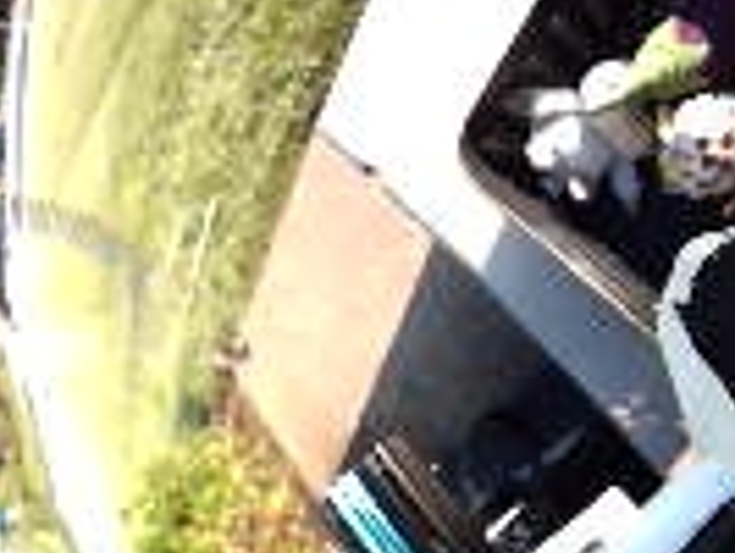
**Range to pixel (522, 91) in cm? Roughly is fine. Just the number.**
34

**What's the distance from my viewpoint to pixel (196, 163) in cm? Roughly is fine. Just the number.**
211

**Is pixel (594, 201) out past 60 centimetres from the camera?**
No.

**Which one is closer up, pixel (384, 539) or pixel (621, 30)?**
pixel (621, 30)

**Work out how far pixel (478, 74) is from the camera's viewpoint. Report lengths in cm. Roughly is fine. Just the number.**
48

